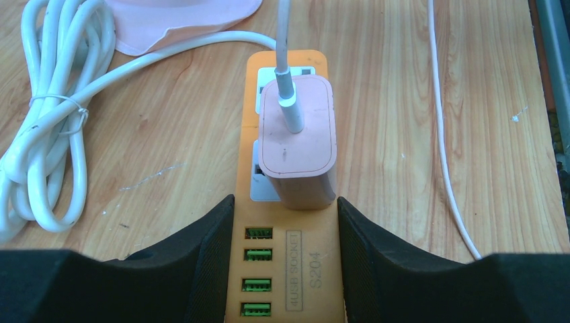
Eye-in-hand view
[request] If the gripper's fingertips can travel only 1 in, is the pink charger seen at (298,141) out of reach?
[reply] Yes
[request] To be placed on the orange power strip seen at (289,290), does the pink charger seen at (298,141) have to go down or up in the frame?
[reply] Down
